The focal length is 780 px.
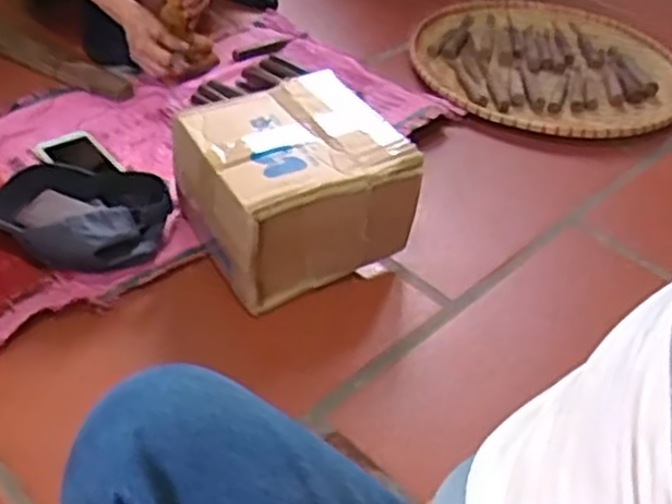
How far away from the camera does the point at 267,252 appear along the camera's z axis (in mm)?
866

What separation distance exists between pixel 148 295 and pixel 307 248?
194 millimetres

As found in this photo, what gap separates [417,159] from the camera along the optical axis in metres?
0.902

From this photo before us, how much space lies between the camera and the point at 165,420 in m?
0.373

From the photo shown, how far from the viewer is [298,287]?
0.933 metres

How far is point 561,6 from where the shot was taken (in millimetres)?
1577

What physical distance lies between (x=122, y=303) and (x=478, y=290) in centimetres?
42.5

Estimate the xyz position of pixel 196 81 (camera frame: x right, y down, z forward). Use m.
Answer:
(-0.231, -0.284, 1.293)

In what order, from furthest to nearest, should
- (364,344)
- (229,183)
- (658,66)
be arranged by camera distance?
(658,66)
(364,344)
(229,183)

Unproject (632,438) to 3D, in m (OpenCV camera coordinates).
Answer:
(0.077, 0.048, 0.202)

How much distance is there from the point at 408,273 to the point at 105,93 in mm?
600

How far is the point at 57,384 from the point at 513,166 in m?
0.725

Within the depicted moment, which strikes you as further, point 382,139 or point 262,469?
point 382,139

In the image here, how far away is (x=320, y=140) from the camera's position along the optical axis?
3.032 feet

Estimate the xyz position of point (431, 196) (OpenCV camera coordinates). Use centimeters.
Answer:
(13.3, -7.7, 108.6)

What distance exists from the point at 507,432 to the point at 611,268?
813 millimetres

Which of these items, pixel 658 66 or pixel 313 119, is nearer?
pixel 313 119

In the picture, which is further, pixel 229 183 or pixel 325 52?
pixel 325 52

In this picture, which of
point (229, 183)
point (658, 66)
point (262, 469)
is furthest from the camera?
point (658, 66)

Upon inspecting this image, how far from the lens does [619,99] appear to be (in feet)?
4.358

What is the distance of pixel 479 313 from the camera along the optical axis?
935 millimetres

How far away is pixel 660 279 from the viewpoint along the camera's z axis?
3.378ft

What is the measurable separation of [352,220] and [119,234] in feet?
0.888
